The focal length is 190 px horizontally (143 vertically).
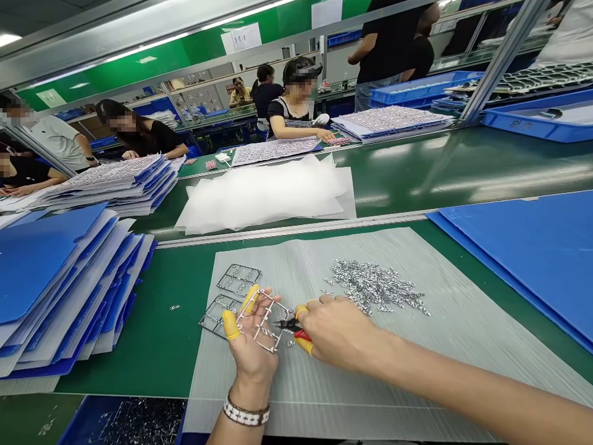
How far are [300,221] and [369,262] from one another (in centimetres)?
22.6

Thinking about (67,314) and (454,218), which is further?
(454,218)

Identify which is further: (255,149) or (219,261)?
(255,149)

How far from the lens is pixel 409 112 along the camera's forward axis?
1.17 metres

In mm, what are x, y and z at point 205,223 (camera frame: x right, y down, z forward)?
(-311, 3, 612)

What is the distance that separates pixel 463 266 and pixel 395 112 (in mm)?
1179

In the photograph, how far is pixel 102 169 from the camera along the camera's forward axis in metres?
0.81

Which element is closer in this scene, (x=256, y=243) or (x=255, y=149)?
(x=256, y=243)

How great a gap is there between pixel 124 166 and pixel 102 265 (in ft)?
2.58

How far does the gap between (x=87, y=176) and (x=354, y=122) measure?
4.962ft

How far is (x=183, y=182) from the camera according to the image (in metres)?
0.97

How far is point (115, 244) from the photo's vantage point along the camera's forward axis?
1.296 ft

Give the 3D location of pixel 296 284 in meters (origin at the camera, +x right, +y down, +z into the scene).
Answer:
(-0.004, 0.179, 0.436)

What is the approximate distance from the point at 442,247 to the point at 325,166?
53.5 centimetres

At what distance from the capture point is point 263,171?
0.89 m

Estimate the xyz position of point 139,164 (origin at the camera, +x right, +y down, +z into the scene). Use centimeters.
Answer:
(-76.1, -38.0, 78.9)

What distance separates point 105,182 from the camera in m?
0.68

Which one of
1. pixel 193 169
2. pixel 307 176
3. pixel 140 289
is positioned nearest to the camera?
pixel 140 289

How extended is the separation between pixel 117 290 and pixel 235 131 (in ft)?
14.52

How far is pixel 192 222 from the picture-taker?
24.33 inches

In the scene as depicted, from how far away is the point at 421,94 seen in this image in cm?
134.1

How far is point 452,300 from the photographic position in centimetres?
41.9

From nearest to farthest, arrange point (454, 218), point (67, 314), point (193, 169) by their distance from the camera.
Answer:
1. point (67, 314)
2. point (454, 218)
3. point (193, 169)
